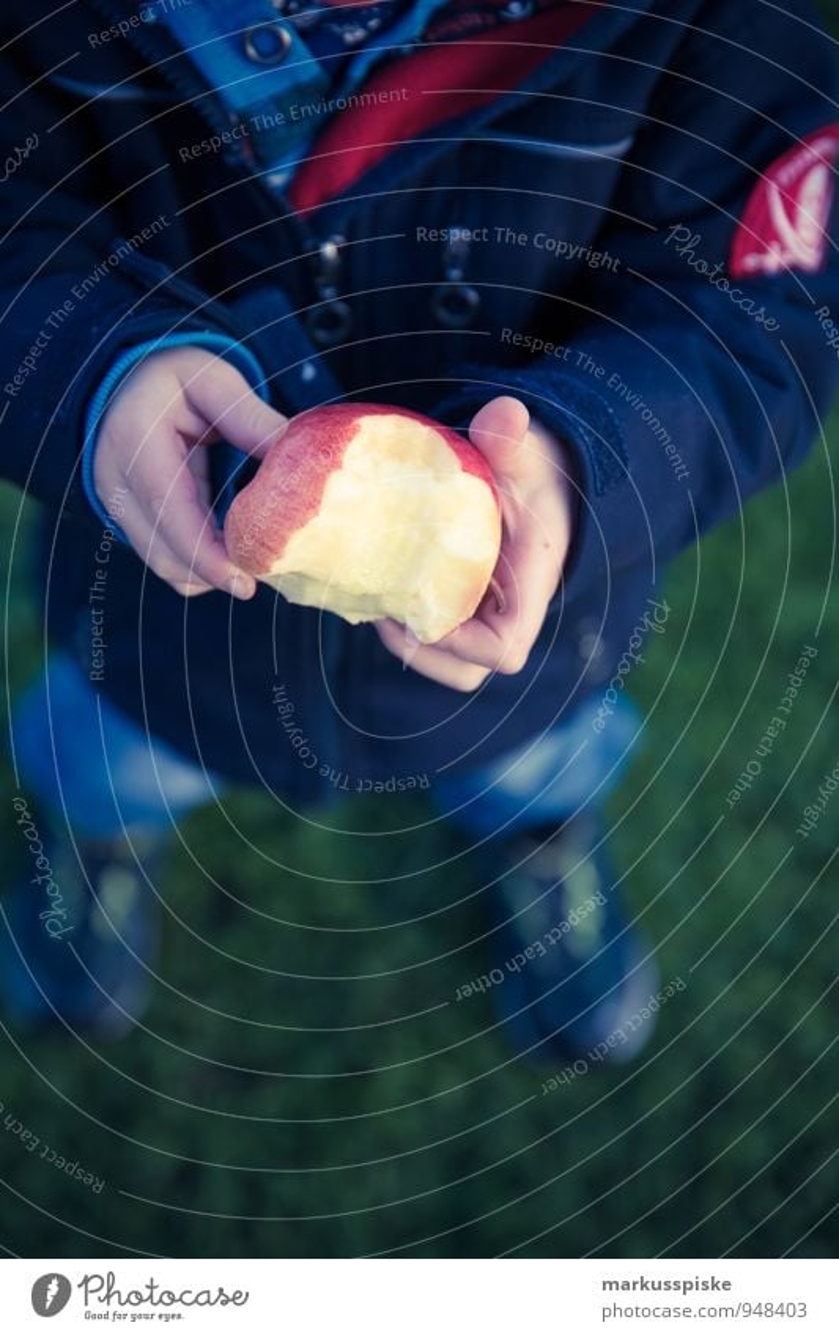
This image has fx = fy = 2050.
Q1. I'm about to grab the bitten apple located at (370, 520). How wide is it? (in inches)
A1. The breadth of the bitten apple located at (370, 520) is about 3.0 inches.

Q2. What's the depth of the jacket cuff located at (120, 376) in this frame? (in inches)
A2. In camera coordinates, the jacket cuff located at (120, 376) has a depth of 24.8 inches.

Q3. Guess how far the bitten apple located at (370, 520) is from the lens. (in inches)
A3. From the lens, the bitten apple located at (370, 520) is about 23.1 inches away.

